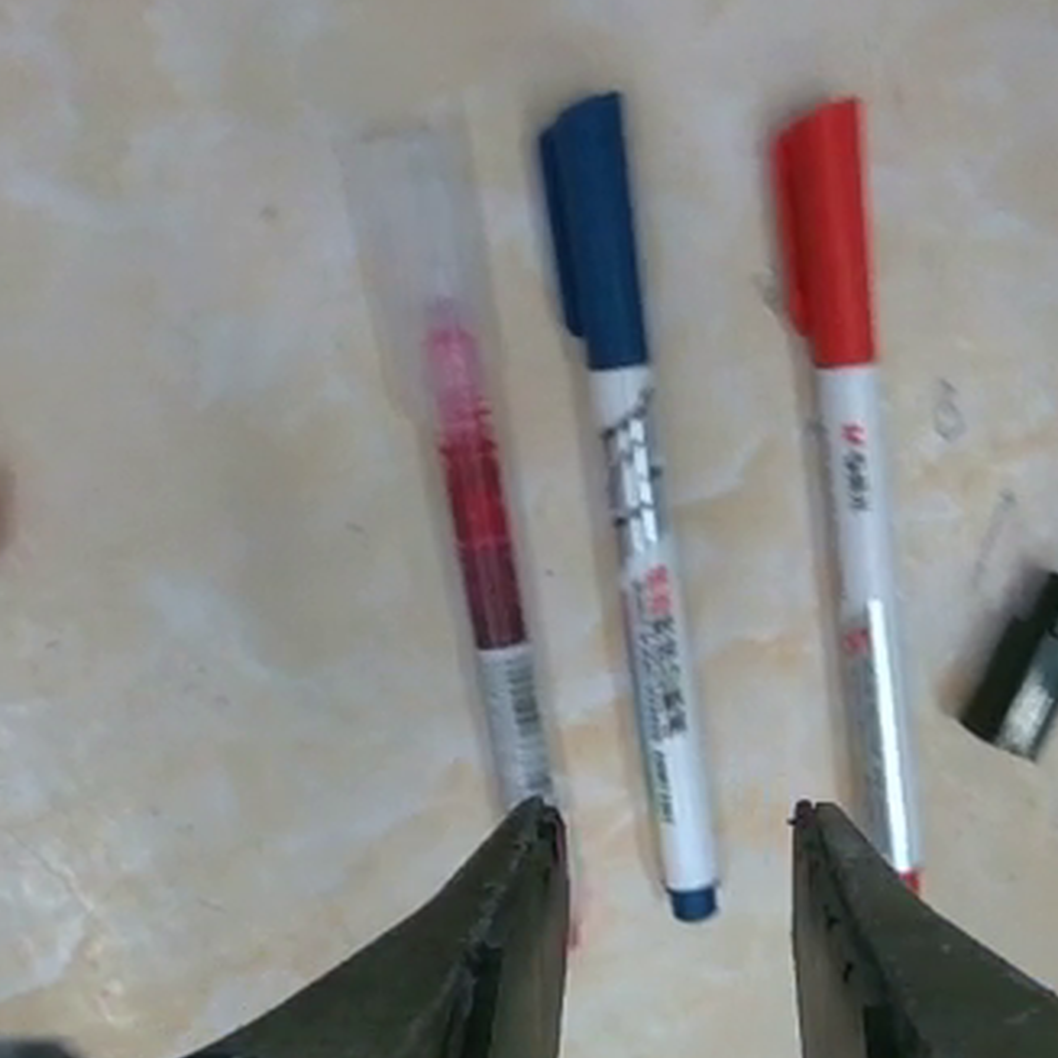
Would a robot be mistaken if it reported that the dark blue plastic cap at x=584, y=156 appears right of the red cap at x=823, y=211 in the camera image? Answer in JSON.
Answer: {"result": "yes"}
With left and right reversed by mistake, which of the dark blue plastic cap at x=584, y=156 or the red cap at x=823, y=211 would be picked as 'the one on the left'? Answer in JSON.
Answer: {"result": "the red cap"}
